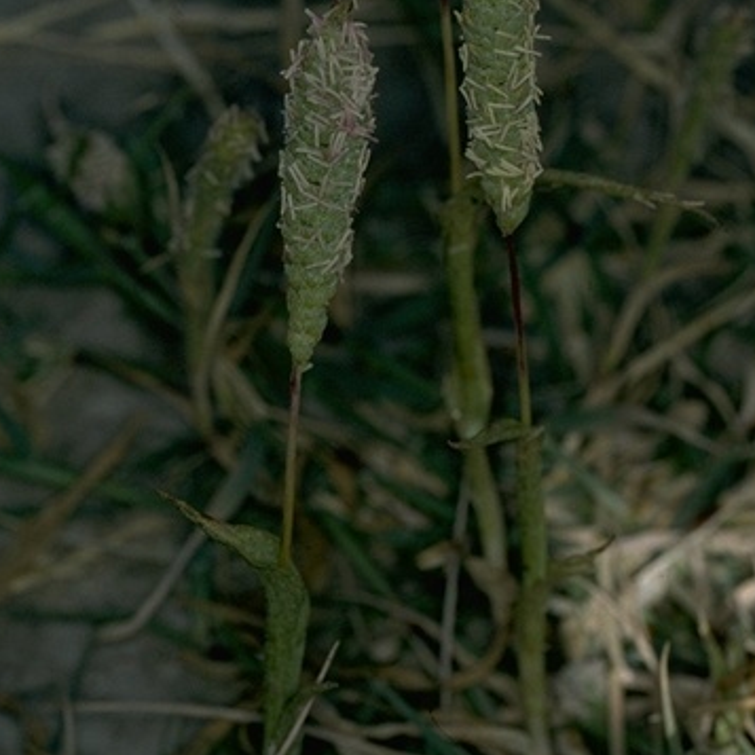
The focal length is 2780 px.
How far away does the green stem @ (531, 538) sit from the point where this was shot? About 0.276 meters.
